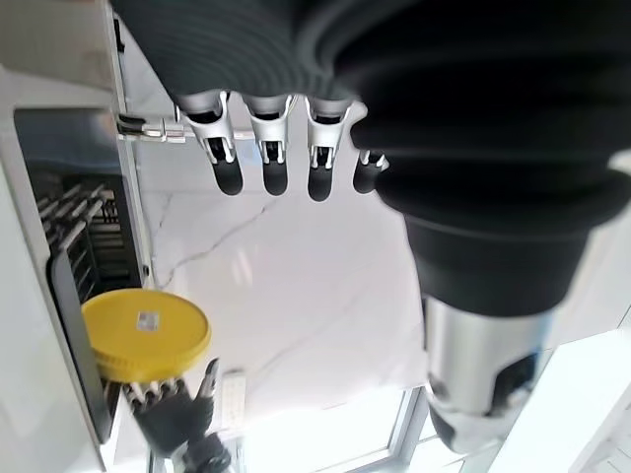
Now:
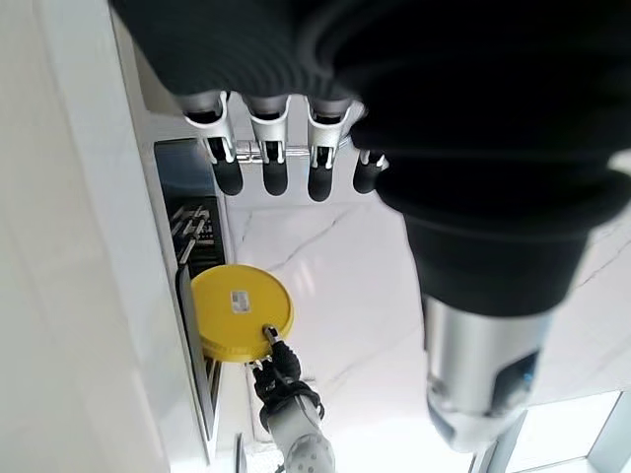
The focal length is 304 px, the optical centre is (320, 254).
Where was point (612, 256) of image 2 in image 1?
hidden
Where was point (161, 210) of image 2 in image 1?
[22, 189]
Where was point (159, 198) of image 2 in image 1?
[20, 176]
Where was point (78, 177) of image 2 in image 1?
out of view
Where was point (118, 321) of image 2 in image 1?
out of view
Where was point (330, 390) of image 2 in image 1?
[259, 378]
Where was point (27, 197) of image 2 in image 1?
out of view
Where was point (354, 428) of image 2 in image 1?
[283, 414]
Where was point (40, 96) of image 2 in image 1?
out of view
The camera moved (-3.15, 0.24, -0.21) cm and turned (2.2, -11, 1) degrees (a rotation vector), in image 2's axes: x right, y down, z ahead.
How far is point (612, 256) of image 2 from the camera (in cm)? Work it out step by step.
Match in image 1: hidden, so can't triangulate
Estimated depth: about 94.4 cm
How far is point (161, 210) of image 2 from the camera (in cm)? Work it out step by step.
Match in image 1: (22, 189)
Lens distortion: small
Without the rotation = (22, 189) rotated by (-2.2, 11, -1) degrees = (120, 214)
Parallax in x = 120 - 161 = -41 px
Pixels from centre = 120 - 320 = -200 px
Depth = (focal length * move right - pixels from centre * move ahead) / parallax = (304 * (-3.15) - (-200) * (-0.21)) / (-41) = (-957.6 - 42) / (-41) = -999.6 / (-41) = 24.4 cm
